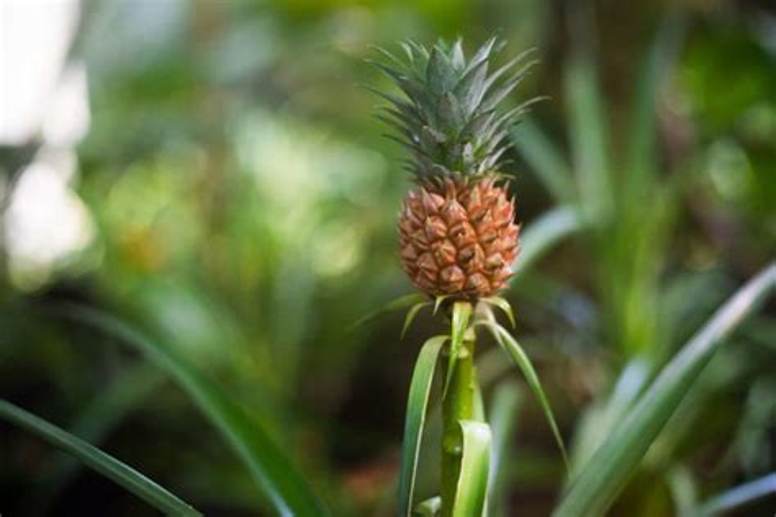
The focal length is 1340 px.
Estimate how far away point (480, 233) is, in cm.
91.7
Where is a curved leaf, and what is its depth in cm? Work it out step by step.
Position in the image: (529, 377)
Endpoints: (491, 314), (567, 467)
Apparent span = sqrt((567 - 491)^2 + (467 - 314)^2) = 171 px
True span ≈ 11.7 cm
Distance = focal length * true span / apparent span = 1340 * 11.7 / 171 = 91.7 cm
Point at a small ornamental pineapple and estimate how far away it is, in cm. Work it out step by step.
Position in the image: (455, 167)
Endpoints: (442, 43), (462, 298)
Apparent span = sqrt((462 - 442)^2 + (298 - 43)^2) = 256 px
True span ≈ 17.6 cm
Distance = focal length * true span / apparent span = 1340 * 17.6 / 256 = 92.1 cm
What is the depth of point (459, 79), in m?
0.91
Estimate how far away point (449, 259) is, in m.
0.91
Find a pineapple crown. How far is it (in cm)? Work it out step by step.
Position in the image: (452, 108)
Endpoints: (447, 44), (455, 179)
Apparent span = sqrt((455 - 447)^2 + (179 - 44)^2) = 135 px
True span ≈ 9.2 cm
Distance = focal length * true span / apparent span = 1340 * 9.2 / 135 = 91.3 cm
